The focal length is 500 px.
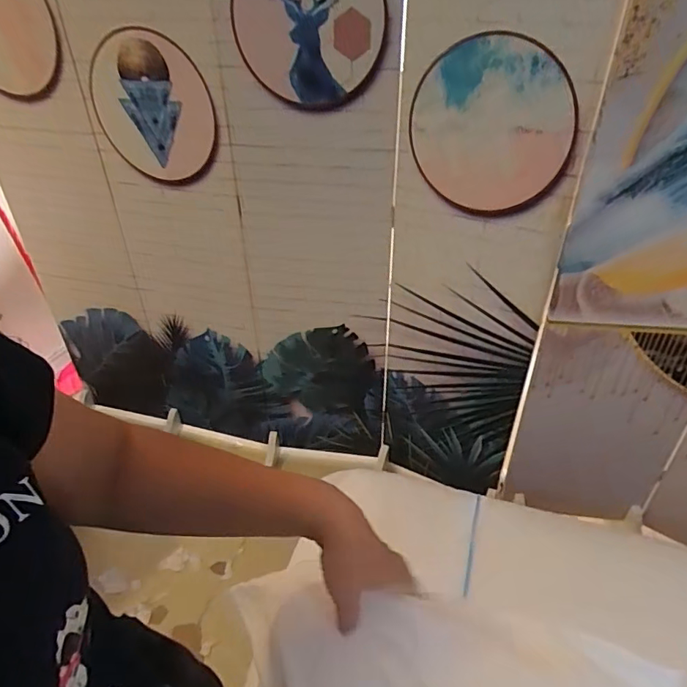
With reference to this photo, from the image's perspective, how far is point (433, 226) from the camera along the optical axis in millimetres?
1188

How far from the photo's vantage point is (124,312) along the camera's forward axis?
1.484m

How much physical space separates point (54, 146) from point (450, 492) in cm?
120.1

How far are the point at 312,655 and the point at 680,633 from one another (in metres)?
0.679

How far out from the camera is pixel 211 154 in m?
1.147

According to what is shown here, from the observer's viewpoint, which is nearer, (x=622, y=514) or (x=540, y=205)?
(x=540, y=205)

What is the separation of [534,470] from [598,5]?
1118 mm

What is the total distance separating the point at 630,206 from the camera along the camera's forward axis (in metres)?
0.965

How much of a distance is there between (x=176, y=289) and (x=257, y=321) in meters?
0.238

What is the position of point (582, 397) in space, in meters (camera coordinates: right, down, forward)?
(0.577, 0.130, 1.214)

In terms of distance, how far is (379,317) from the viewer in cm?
136.8

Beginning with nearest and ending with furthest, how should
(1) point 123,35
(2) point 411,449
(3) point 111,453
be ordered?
(3) point 111,453 → (1) point 123,35 → (2) point 411,449

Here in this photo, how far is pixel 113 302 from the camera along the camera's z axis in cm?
146.9

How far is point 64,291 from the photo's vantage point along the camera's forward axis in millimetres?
1472

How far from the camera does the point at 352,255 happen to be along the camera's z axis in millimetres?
1288

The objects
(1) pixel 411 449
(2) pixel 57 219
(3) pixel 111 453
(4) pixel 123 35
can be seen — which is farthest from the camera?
(1) pixel 411 449

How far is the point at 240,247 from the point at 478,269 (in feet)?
1.954

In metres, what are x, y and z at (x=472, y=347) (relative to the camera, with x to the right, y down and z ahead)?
(0.329, 0.010, 1.287)

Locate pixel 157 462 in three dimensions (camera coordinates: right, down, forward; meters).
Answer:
(-0.156, 0.100, 0.421)

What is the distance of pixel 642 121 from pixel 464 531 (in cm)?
82.5

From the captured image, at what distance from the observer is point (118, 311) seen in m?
1.488

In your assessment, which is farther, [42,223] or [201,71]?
[42,223]
